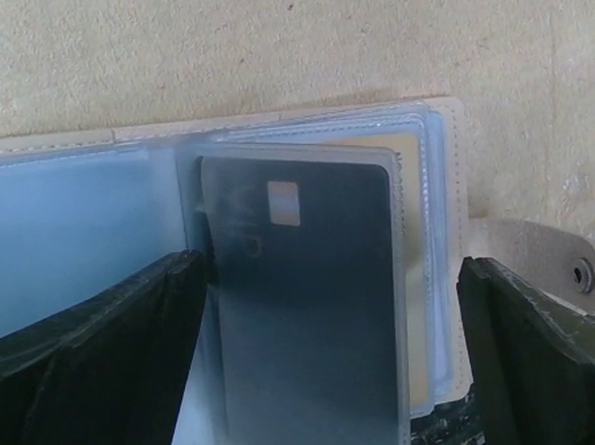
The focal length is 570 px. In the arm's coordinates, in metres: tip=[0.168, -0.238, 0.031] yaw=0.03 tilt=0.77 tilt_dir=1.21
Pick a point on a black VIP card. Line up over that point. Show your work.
Black VIP card: at (300, 211)
Spot straight below the gripper: (331, 267)
Error right in the picture ≈ -0.010 m
Error up in the picture ≈ 0.016 m
Picture right, in the arm's axes = (cos(yaw), sin(yaw)) = (cos(0.03), sin(0.03)) = (1.000, 0.030)
Picture up, in the arm's axes = (-sin(yaw), cos(yaw)) = (-0.030, 1.000)
Move = error right × picture right + error up × picture up = -0.010 × (1.000, 0.030) + 0.016 × (-0.030, 1.000) = (-0.010, 0.016) m
New position = tip + move = (0.168, -0.238) + (-0.010, 0.016) = (0.158, -0.222) m
Length of the move = √((-0.010)² + 0.016²) = 0.019 m
Lined up before moving (within 0.02 m)? 0.019 < 0.02, so yes
